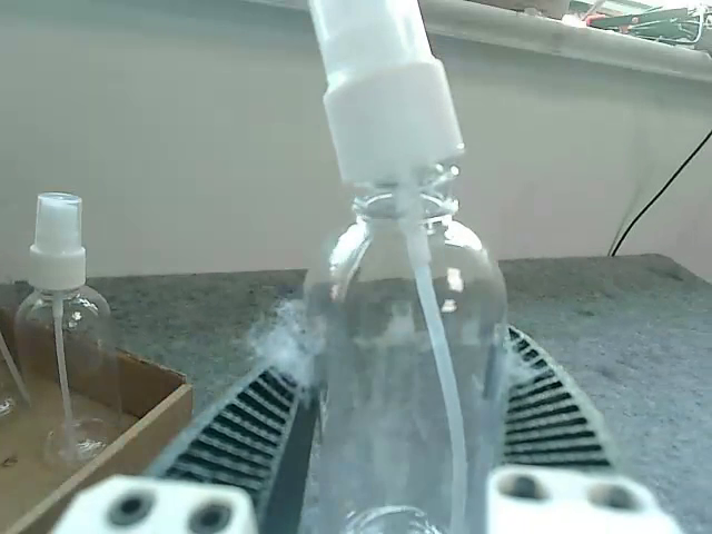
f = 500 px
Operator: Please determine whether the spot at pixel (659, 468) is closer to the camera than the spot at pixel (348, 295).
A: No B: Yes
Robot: A: No
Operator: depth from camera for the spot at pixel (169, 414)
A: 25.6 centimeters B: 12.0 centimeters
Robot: A: 25.6 centimeters
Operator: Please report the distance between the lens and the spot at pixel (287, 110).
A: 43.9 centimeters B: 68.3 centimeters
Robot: A: 43.9 centimeters
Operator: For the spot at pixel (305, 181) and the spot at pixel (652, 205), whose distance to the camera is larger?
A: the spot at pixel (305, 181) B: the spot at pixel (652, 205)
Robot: B: the spot at pixel (652, 205)
